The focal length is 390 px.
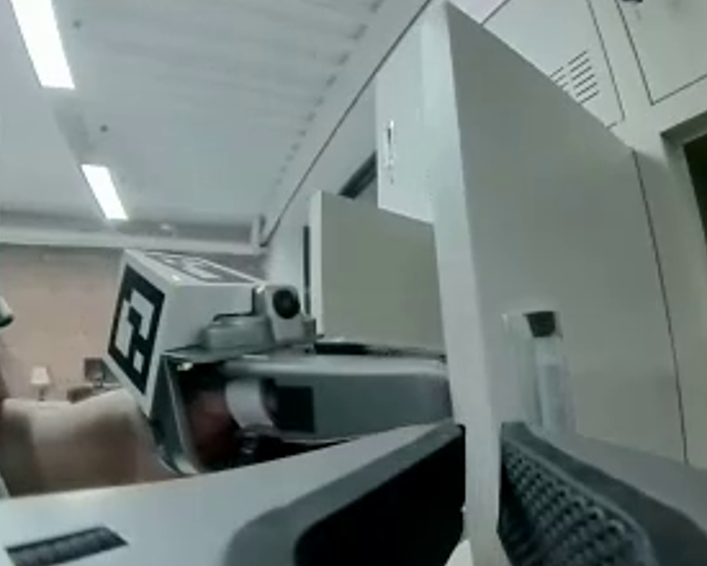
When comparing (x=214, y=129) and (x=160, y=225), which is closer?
(x=214, y=129)

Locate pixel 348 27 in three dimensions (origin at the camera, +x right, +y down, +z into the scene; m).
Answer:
(-0.102, -1.349, 1.875)

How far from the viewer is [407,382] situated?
0.490ft

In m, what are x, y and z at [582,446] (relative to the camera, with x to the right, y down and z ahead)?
(0.053, 0.042, 0.082)

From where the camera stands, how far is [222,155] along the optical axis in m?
3.332

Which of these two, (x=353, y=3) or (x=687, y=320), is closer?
(x=687, y=320)

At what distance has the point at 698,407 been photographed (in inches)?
8.71

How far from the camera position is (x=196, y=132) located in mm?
2957

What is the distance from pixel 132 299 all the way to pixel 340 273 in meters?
0.205

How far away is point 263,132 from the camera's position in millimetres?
2986

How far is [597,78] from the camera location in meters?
0.300

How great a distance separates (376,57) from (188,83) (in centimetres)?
127.8

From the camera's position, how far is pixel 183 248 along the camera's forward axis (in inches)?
184.47

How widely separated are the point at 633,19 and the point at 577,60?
7.7 cm

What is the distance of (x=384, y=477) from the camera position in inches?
3.24

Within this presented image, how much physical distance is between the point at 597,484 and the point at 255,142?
3402mm

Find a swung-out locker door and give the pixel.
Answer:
[546, 217]

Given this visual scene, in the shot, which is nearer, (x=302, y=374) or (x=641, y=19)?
(x=302, y=374)
